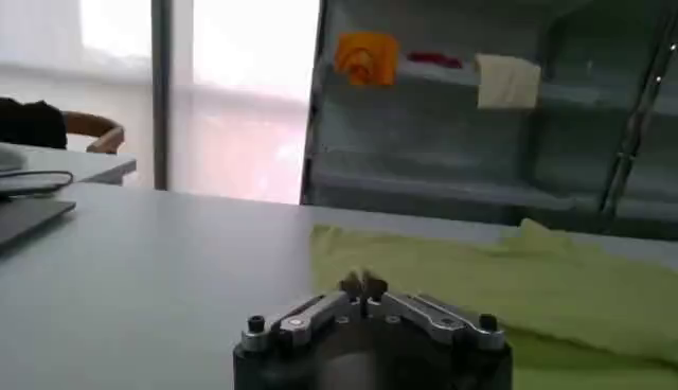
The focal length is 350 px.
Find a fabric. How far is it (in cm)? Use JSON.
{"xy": [366, 56], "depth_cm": 101.0}
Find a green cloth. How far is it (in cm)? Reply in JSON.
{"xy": [583, 303], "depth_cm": 37.1}
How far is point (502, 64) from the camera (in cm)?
106.4
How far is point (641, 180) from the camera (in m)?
1.603
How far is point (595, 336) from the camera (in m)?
0.315
